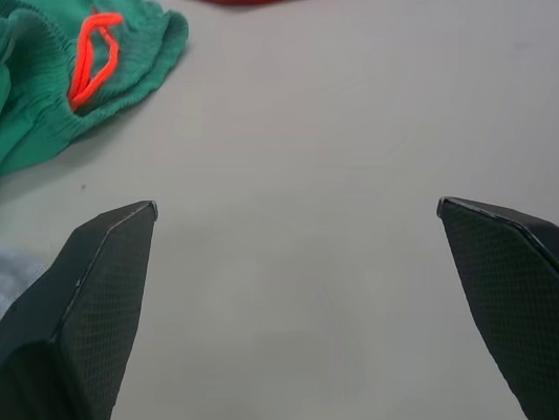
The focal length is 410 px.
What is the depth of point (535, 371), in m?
0.067
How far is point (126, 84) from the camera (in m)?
0.258
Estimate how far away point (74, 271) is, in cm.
6.4
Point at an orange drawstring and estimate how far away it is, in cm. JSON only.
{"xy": [82, 89], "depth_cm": 23.9}
